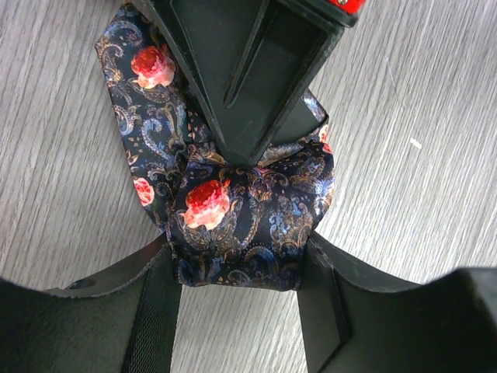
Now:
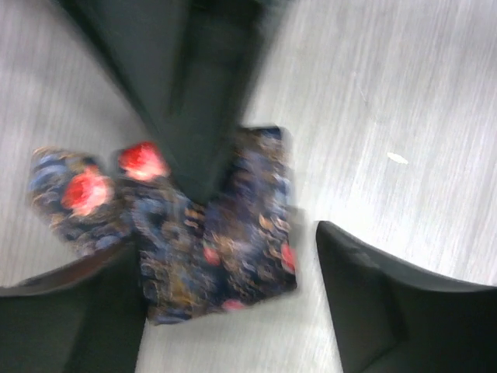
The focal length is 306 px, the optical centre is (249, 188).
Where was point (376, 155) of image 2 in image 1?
[400, 139]
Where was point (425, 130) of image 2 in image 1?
[446, 121]
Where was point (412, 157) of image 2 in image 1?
[432, 145]
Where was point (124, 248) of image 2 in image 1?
on the gripper
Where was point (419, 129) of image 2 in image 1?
[441, 119]
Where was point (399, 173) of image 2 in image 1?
[419, 159]
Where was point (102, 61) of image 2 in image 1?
moved
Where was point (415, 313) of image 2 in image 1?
on the gripper
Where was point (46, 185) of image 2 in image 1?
moved
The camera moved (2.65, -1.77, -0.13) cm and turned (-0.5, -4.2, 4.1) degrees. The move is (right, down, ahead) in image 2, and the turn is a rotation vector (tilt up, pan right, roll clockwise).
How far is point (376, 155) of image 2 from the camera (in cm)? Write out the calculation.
Match in image 1: (400, 139)
Lens distortion: small
Corrected for the turn = (400, 139) rotated by (0.5, 4.2, -4.1) degrees = (425, 122)
Parallax in x = 425 - 376 = 49 px
Pixels from centre = 425 - 249 = 176 px
Depth = (focal length × move right - pixels from centre × move ahead) / parallax = (306 × 2.65 - 176 × (-0.13)) / 49 = (810.9 - (-22.88)) / 49 = 833.78 / 49 = 17.0 cm
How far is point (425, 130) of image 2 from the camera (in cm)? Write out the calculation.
Match in image 1: (446, 121)
Lens distortion: small
Corrected for the turn = (446, 121) rotated by (0.5, 4.2, -4.1) degrees = (474, 99)
Parallax in x = 474 - 425 = 49 px
Pixels from centre = 474 - 249 = 225 px
Depth = (focal length × move right - pixels from centre × move ahead) / parallax = (306 × 2.65 - 225 × (-0.13)) / 49 = (810.9 - (-29.25)) / 49 = 840.15 / 49 = 17.1 cm
